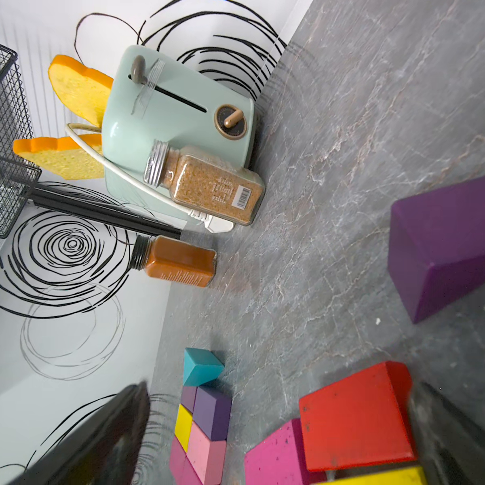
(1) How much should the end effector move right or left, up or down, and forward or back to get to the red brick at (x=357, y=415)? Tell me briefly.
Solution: It needs 0.031 meters right, 0.020 meters down and 0.007 meters forward.
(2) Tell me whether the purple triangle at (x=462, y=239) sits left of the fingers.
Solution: nope
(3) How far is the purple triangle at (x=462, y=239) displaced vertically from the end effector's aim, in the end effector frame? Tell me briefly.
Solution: That's 0.051 meters up, gripper frame.
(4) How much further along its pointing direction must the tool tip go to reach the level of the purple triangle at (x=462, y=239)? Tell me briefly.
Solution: About 0.014 meters along the axis.
